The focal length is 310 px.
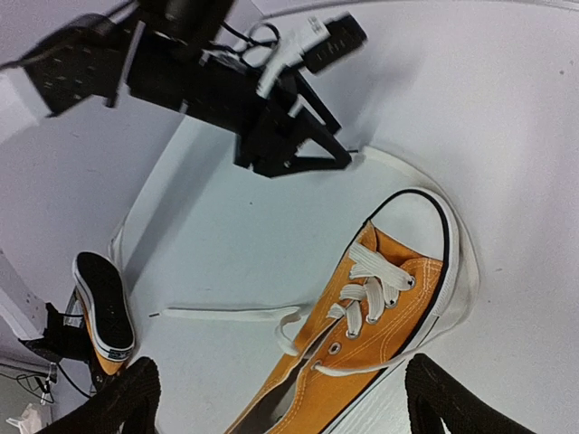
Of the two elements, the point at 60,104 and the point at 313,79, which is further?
the point at 313,79

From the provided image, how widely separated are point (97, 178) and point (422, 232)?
1.996 feet

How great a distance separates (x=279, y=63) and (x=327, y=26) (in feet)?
0.158

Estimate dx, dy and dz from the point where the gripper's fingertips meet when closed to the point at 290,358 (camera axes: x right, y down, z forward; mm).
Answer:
(3, 48, 112)

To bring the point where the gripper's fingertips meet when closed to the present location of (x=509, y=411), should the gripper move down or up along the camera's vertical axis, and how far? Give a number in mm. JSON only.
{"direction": "down", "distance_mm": 82}

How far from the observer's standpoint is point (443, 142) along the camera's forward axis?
0.839ft

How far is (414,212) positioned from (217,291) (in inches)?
9.66

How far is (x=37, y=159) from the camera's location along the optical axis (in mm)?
467

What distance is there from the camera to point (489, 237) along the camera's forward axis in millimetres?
203

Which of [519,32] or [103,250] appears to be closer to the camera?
[519,32]

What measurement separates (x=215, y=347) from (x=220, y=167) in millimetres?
257

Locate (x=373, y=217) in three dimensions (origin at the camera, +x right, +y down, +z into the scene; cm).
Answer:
(6.9, 0.0, 23.4)

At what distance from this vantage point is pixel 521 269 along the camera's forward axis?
17.9 cm

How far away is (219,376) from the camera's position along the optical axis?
308 millimetres

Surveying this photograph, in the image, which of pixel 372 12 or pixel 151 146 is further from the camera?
pixel 151 146

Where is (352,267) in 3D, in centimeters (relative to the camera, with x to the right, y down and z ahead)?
(4.8, 3.4, 21.2)

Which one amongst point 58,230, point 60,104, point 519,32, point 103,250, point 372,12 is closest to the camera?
point 60,104

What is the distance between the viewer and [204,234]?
416 millimetres

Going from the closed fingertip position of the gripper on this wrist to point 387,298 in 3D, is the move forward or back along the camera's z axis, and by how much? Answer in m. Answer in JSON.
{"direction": "forward", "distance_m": 0.097}

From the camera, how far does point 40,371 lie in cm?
56.1

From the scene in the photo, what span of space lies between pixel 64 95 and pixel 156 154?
0.471 meters

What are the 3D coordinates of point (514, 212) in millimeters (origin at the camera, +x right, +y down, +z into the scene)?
(179, -4, 196)

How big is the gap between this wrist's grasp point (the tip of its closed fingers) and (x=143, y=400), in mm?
49

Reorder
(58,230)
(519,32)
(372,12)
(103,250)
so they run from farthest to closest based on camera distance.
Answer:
(103,250)
(58,230)
(372,12)
(519,32)

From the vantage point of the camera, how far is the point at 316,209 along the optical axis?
0.317m

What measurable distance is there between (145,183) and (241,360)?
18.06 inches

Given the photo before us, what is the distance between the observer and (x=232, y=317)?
329 millimetres
